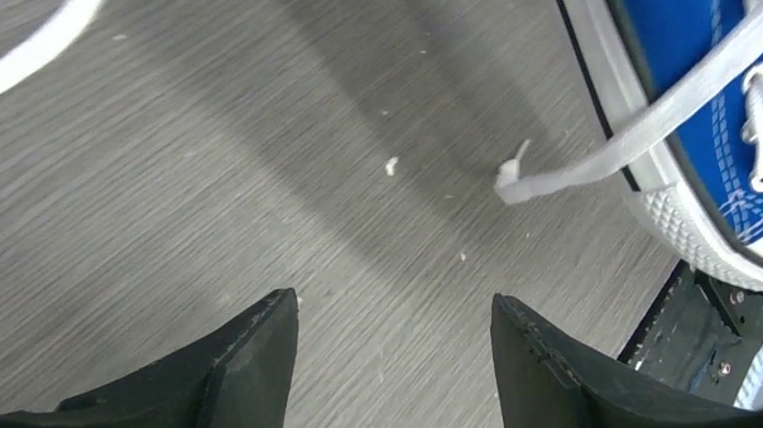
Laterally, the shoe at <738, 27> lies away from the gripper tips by 97 millimetres right.
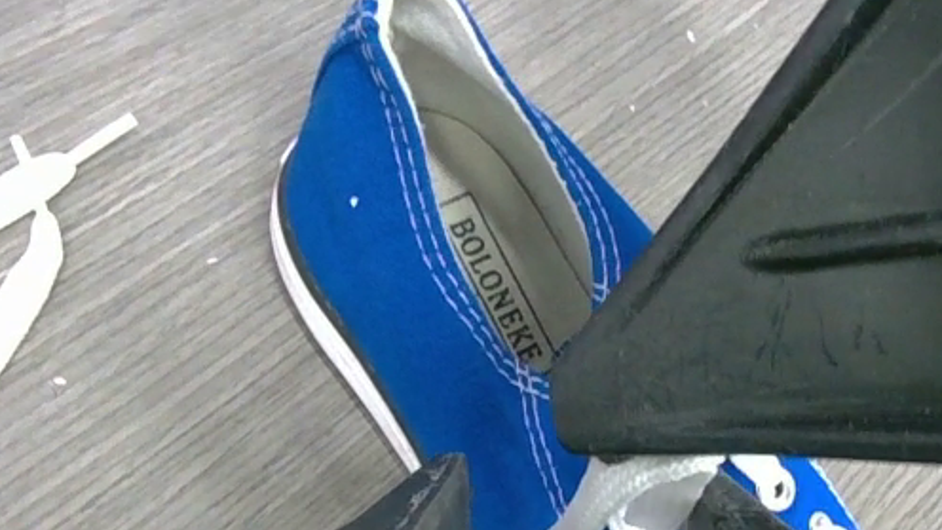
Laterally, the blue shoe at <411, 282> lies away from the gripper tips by 32 millimetres left.
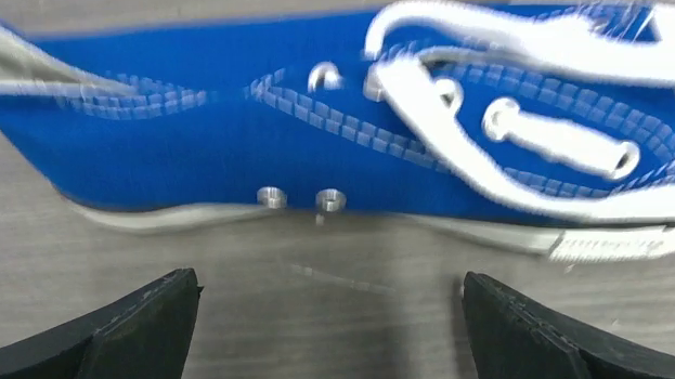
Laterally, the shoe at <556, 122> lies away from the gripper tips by 58 millimetres right.
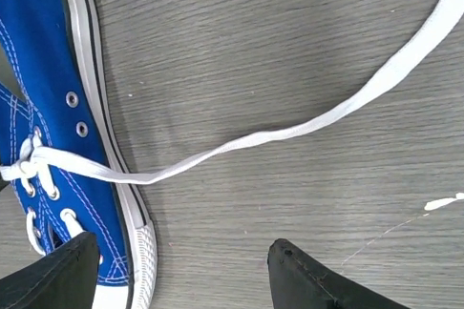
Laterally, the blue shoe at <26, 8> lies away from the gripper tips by 80 millimetres left.
